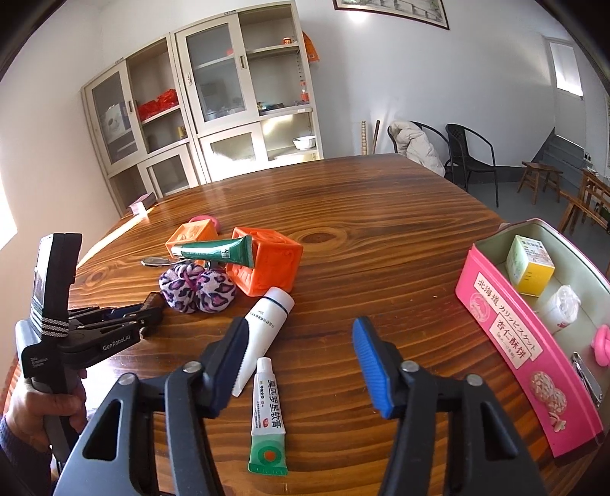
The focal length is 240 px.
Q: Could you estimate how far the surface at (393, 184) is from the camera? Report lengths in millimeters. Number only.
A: 439
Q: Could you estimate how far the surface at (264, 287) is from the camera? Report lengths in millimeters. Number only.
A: 217
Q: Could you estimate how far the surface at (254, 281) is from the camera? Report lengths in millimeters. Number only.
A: 205
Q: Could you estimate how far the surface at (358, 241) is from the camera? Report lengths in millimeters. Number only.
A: 297
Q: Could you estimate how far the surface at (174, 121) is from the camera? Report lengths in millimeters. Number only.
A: 1418
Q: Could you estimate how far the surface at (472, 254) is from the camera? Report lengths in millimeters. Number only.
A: 163
